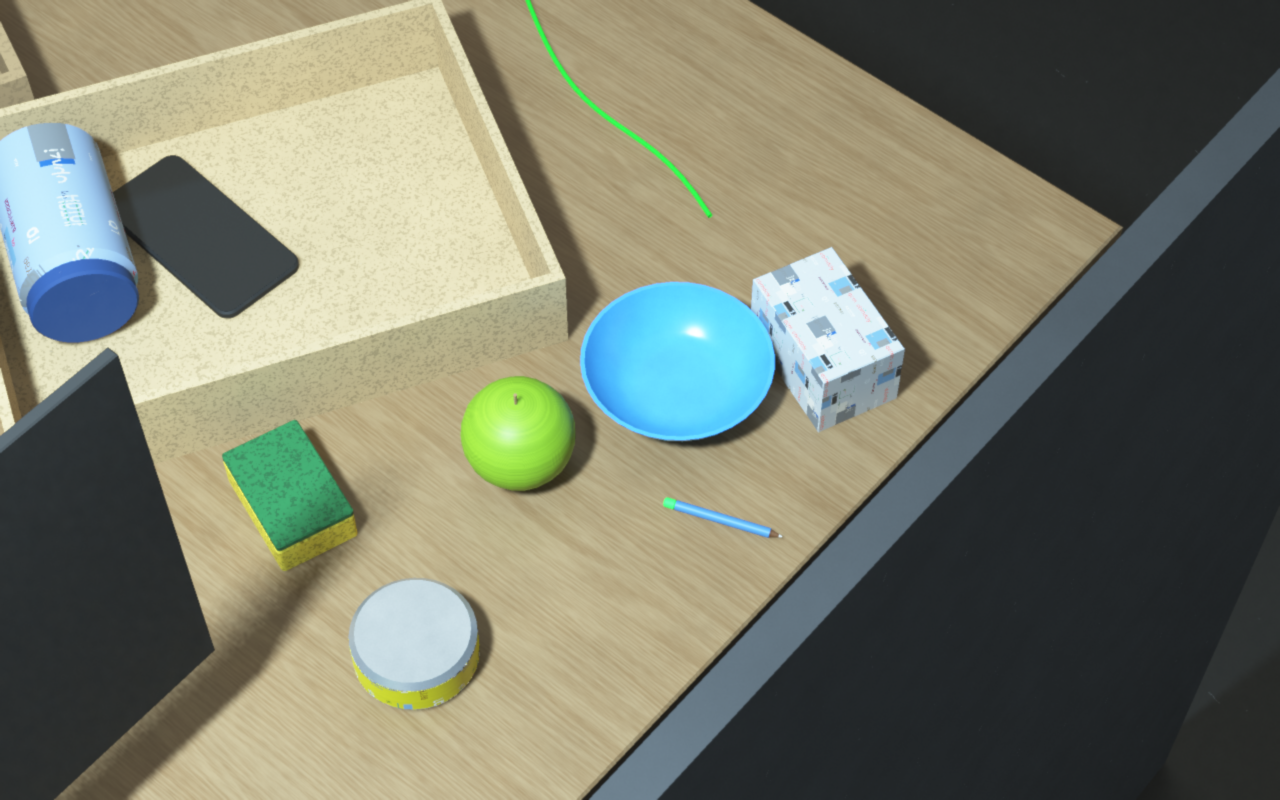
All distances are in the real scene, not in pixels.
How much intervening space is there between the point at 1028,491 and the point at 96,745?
1.994 feet

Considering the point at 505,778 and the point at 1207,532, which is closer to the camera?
the point at 505,778

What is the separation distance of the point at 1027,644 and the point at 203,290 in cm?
69.8

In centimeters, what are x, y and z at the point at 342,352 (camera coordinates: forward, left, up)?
(156.7, 20.8, 3.3)

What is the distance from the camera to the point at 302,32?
5.667 feet

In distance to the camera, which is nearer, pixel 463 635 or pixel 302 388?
pixel 463 635

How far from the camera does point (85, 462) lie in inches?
46.34

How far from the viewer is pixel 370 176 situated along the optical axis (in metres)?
1.739

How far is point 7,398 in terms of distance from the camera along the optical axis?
5.026 feet

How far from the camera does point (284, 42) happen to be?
172.2 centimetres

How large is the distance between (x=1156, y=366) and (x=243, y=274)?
2.531 feet

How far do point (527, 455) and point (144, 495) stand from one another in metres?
0.347

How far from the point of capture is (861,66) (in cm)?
275.4

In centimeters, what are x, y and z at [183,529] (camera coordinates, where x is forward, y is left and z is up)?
(156.0, 31.8, -9.0)

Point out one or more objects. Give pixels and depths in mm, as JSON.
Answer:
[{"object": "phone", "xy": [202, 237], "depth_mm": 1694}]

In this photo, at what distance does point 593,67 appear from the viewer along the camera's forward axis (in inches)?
71.19

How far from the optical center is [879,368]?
5.172 ft

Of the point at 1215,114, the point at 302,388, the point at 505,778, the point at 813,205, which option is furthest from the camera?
the point at 1215,114
